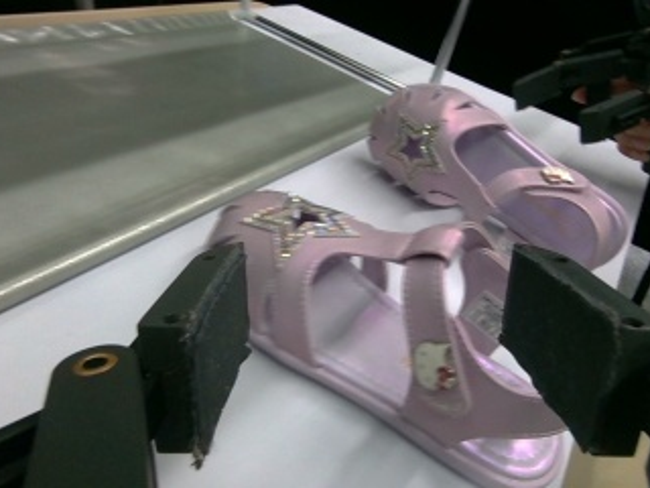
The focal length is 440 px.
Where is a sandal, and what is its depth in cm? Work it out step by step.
Position in the image: (445, 145)
Edge pixels: (386, 103), (606, 261)
Apparent span = √((606 − 386)² + (261 − 103)²) = 271 px
Physical span ≈ 15.8 cm
Depth = focal length × physical span ÷ apparent span = 440 × 15.8 ÷ 271 = 25.7 cm
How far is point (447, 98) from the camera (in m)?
0.270
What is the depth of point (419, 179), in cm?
28.0
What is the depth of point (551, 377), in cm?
8.5
